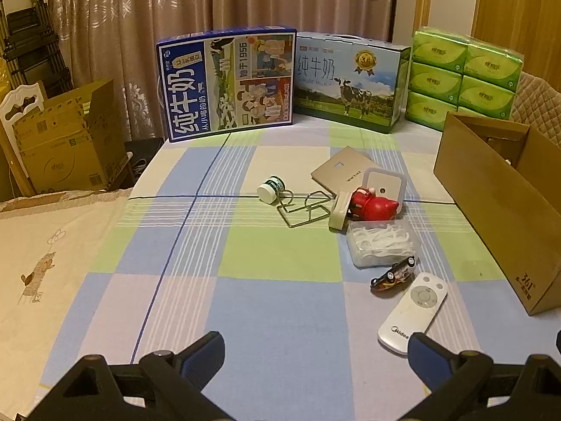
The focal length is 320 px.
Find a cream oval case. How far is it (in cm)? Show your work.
Location: (339, 212)
Edge pixels: (334, 231), (344, 191)
Apparent span = sqrt((344 - 334)^2 + (231 - 191)^2) = 41 px
Real span ≈ 5.6 cm
Distance from the camera = focal length * real span / apparent span = 320 * 5.6 / 41 = 43.7 cm
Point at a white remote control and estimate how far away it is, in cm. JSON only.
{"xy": [413, 315], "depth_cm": 31.9}
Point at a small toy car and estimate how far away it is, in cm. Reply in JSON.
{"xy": [393, 275], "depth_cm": 34.1}
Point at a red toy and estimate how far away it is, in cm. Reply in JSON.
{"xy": [373, 205], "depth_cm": 41.5}
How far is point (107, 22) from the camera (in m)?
1.052
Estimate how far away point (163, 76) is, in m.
0.494
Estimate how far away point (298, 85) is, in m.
0.677
